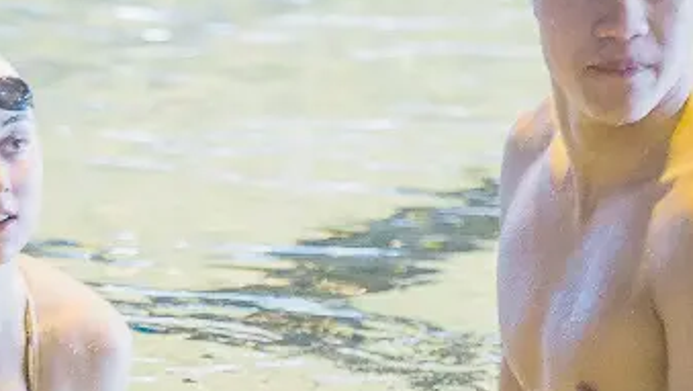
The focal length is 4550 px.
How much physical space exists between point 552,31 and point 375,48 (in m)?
12.6

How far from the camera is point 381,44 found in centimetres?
1942

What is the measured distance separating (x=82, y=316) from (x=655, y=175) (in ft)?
7.65

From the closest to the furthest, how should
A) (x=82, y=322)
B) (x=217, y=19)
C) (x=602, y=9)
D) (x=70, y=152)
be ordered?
1. (x=602, y=9)
2. (x=82, y=322)
3. (x=70, y=152)
4. (x=217, y=19)

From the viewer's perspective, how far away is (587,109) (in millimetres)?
6690

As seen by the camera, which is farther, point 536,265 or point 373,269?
point 373,269

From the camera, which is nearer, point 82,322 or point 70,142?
point 82,322

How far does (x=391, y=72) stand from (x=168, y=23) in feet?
6.85

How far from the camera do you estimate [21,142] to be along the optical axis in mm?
8233

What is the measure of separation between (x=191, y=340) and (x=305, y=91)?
5.92 m

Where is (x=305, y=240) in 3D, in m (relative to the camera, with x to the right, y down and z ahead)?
(-0.13, 0.14, 14.02)

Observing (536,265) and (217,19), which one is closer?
(536,265)

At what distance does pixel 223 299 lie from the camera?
1283 cm

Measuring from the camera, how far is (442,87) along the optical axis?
18042 mm

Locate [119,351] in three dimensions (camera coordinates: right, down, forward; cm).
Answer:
(-44, 30, 882)

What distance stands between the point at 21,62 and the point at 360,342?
22.8 ft

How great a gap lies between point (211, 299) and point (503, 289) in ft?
18.4

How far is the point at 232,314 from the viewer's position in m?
12.6

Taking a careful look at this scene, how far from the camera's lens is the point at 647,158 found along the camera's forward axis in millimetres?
6746

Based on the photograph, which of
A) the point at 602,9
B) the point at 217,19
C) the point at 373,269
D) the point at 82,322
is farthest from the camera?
the point at 217,19

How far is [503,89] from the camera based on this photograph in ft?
58.9

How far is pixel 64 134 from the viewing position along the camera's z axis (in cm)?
1666

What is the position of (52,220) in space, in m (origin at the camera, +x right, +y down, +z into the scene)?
(-0.94, 0.08, 14.47)
